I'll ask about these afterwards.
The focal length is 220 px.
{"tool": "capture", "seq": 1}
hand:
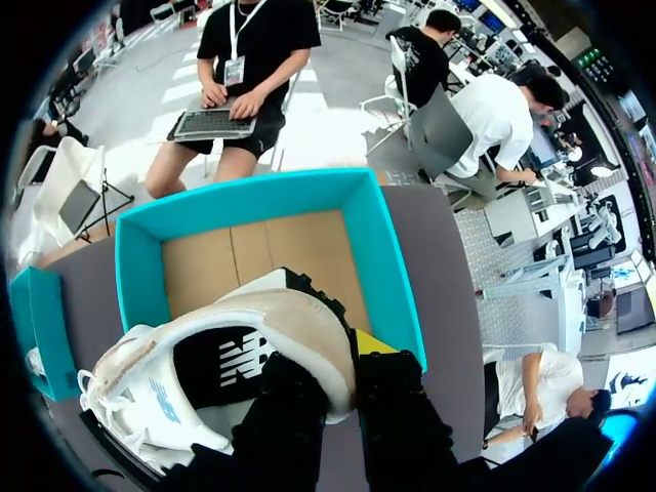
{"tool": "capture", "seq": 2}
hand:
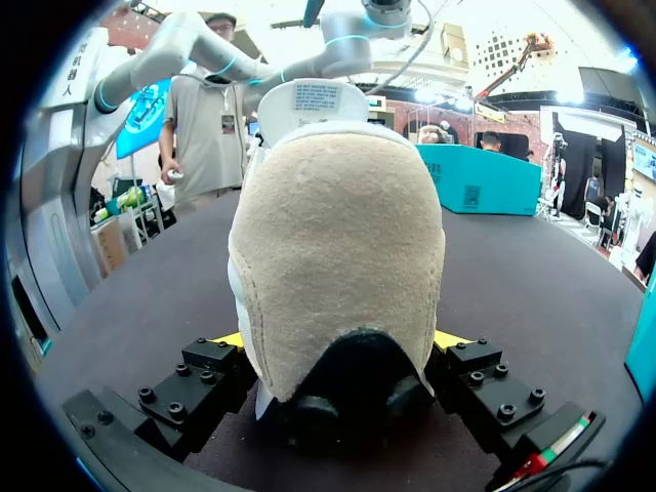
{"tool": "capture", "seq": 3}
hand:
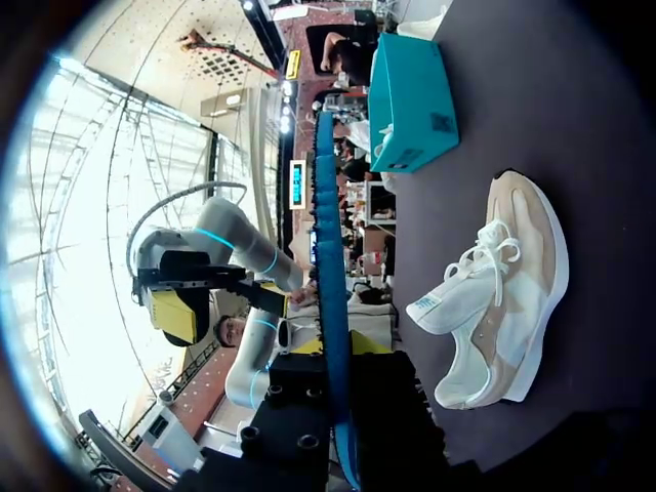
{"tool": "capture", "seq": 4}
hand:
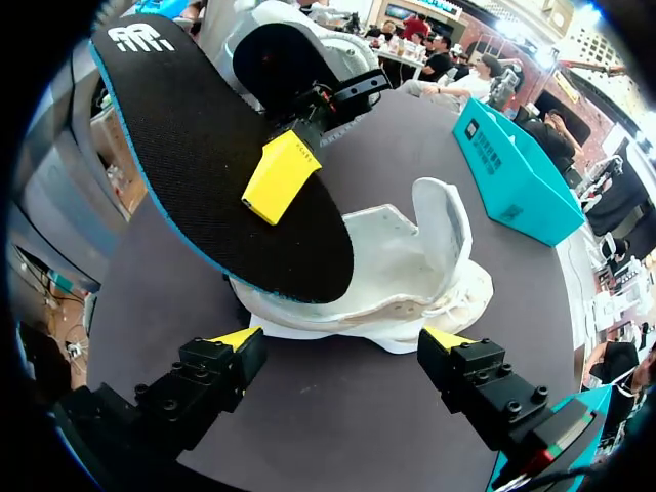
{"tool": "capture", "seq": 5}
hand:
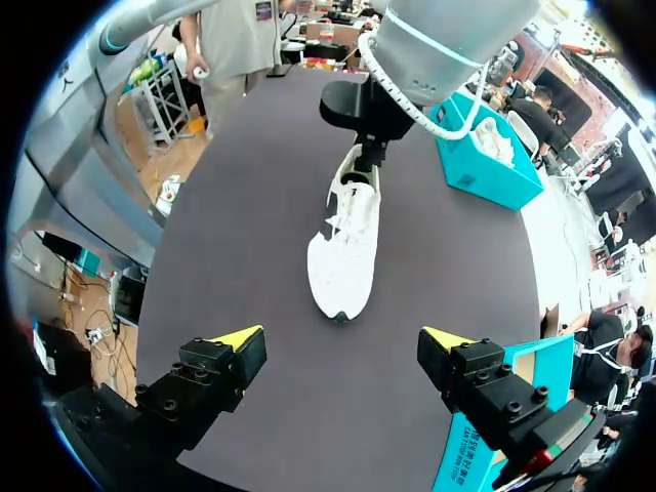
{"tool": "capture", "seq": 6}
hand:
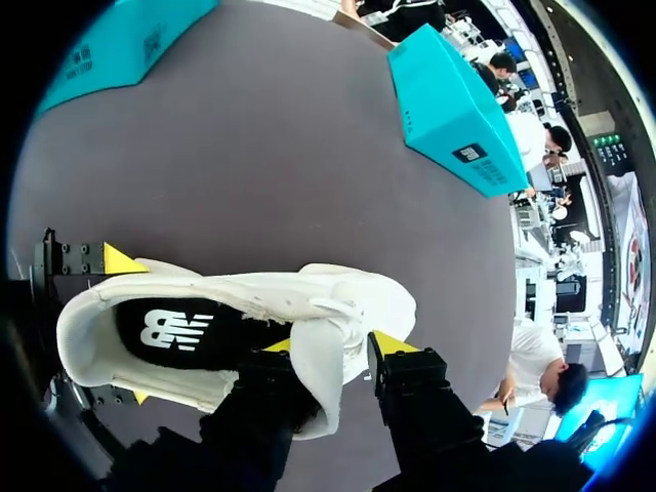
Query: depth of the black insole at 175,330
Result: Approx. 111mm
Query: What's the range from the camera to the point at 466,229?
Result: Approx. 399mm
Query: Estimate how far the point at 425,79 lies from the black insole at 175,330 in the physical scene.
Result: Approx. 459mm
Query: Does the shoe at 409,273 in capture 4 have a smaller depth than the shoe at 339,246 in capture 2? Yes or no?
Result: No
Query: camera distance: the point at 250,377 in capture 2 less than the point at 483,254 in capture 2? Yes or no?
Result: Yes
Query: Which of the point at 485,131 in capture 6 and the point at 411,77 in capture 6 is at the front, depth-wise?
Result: The point at 485,131 in capture 6
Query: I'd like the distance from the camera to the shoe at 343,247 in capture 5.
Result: Approx. 318mm
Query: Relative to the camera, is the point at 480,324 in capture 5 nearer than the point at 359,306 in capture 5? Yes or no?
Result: No
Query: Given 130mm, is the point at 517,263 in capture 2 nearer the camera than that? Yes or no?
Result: No
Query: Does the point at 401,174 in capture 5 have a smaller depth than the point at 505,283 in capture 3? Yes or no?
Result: No
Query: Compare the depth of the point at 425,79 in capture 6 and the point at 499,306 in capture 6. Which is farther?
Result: The point at 499,306 in capture 6
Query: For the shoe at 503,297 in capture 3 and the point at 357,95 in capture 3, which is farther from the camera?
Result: The point at 357,95 in capture 3
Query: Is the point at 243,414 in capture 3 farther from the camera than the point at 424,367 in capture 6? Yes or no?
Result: Yes
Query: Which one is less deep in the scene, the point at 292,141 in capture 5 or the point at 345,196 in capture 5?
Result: The point at 345,196 in capture 5
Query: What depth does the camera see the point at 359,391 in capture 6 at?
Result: Approx. 229mm
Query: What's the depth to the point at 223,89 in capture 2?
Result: Approx. 659mm
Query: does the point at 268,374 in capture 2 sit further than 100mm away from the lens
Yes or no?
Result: No
